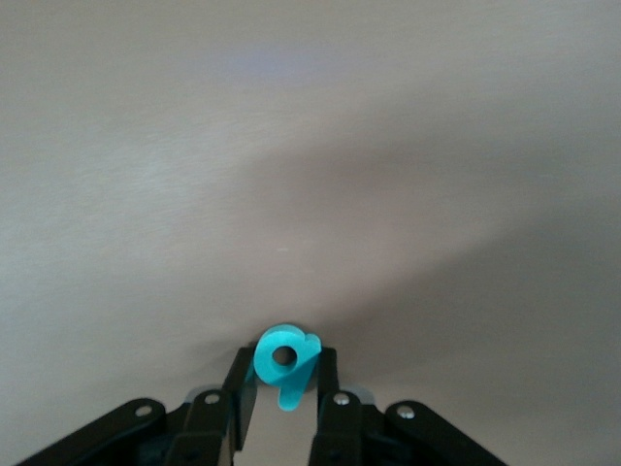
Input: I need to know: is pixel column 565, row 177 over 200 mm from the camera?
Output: No.
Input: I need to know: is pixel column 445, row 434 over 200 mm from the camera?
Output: No.
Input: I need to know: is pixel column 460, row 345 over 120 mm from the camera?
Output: Yes.
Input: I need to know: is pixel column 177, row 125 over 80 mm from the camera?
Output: Yes.
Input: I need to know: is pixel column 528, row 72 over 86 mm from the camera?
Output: Yes.
